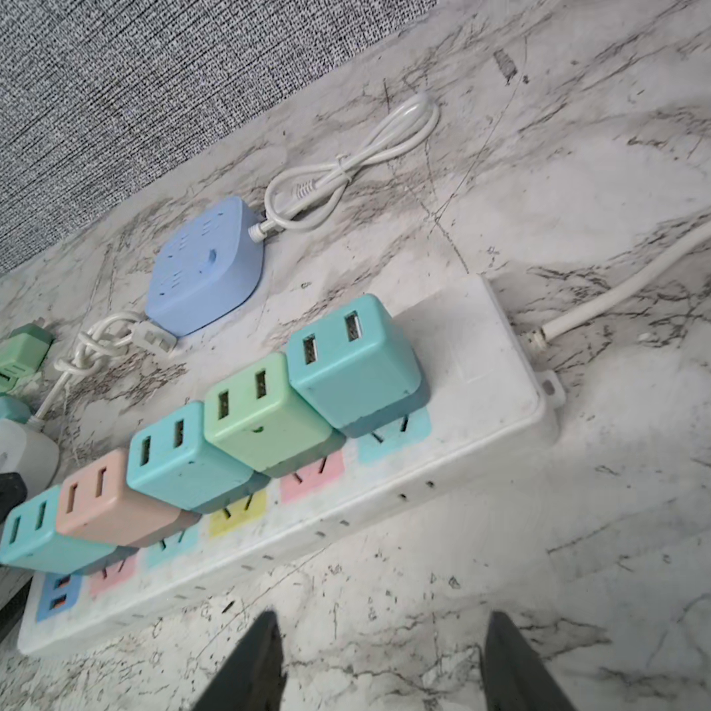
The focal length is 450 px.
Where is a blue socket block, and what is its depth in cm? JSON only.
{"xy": [205, 275], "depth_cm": 33.9}
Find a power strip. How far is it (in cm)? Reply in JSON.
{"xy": [489, 417], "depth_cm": 16.9}
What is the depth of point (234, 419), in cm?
16.7
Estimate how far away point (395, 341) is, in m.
0.159
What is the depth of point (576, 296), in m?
0.214
